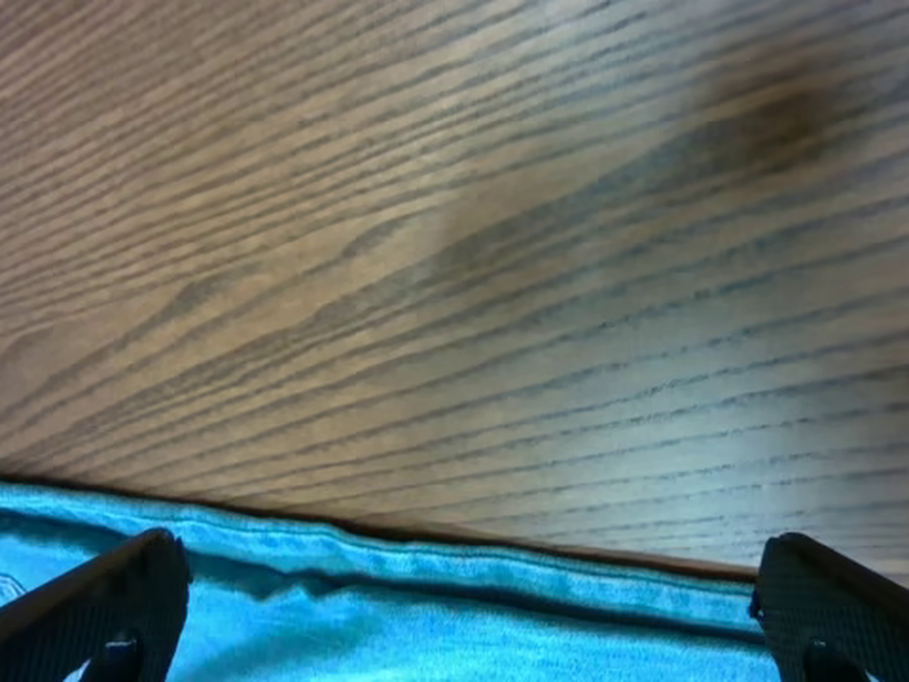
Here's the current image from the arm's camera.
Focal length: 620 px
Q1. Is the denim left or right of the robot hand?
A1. left

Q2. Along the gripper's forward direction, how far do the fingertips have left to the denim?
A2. 9 cm

